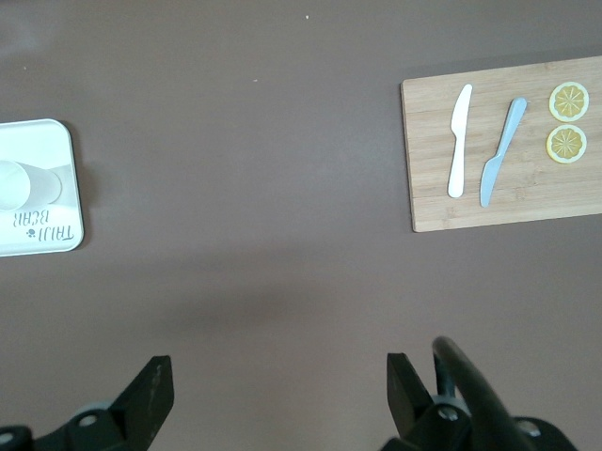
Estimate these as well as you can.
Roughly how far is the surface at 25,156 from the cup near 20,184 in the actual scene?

6.3 centimeters

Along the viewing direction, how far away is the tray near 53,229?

61.3 centimeters

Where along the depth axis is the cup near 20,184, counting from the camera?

57.1 centimeters

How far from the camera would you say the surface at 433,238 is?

58.8 centimeters

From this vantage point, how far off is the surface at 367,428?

61.9 centimeters

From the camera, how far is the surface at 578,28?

55.2 centimeters

